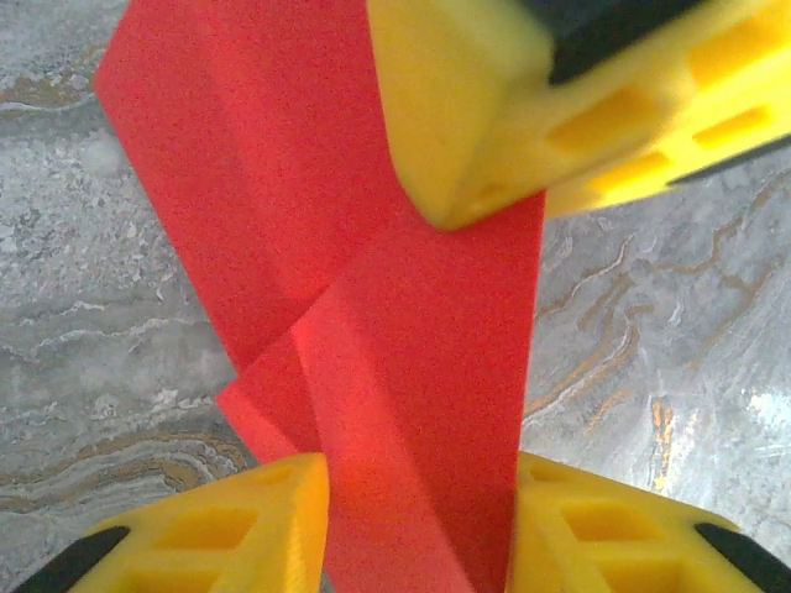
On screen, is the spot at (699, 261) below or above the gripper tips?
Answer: Above.
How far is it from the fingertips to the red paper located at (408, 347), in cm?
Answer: 2.9 centimeters.
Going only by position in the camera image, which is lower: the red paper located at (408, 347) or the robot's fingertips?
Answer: The robot's fingertips.
